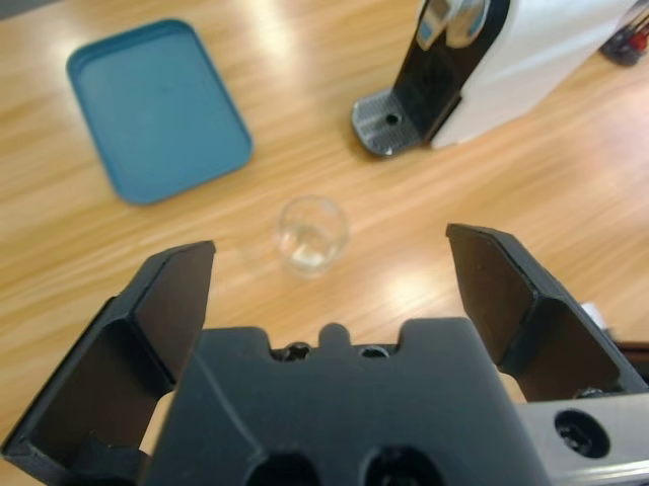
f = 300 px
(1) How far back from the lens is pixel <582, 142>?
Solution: From the viewpoint of this photo, pixel <582, 142> is 454 mm away.
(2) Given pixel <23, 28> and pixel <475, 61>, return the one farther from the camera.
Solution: Between pixel <475, 61> and pixel <23, 28>, the one that lies farther from the camera is pixel <23, 28>.
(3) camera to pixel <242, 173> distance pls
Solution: Relative to the camera, pixel <242, 173> sits at a depth of 375 mm.
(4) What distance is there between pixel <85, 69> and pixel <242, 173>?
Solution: Pixel <85, 69> and pixel <242, 173> are 242 mm apart.
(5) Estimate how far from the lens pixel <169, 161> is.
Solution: The camera sees pixel <169, 161> at a depth of 364 mm.
